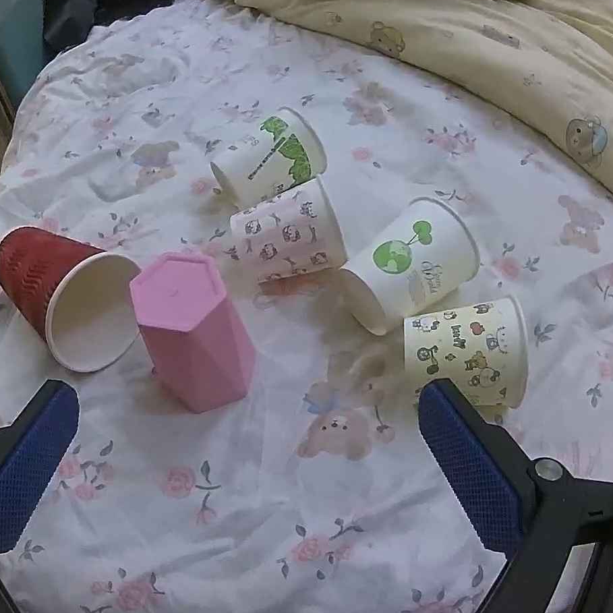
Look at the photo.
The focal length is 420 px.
Operator: Am I right that the pink hexagonal cup at column 195, row 335 is wider than 4 inches? (Y/N)
Robot: N
Operator: Estimate the camera's range to the floral sheet at column 217, row 548. (in inches) Answer in a sentence.
Robot: It's roughly 7.7 inches from the lens.
Operator: Which sits in front relative to the camera, the cartoon-print cup at column 423, row 256 or the pink hexagonal cup at column 195, row 335? Answer in a sentence.
Robot: The pink hexagonal cup sits closer.
Operator: The red ribbed paper cup at column 75, row 314 to the cartoon-print cup at column 423, row 256, how far? (in inches) Answer in a sentence.
Robot: My estimate is 9.6 inches.
Operator: What's the range from the camera to the red ribbed paper cup at column 75, row 314? (in inches) Answer in a sentence.
Robot: It's 11.3 inches away.
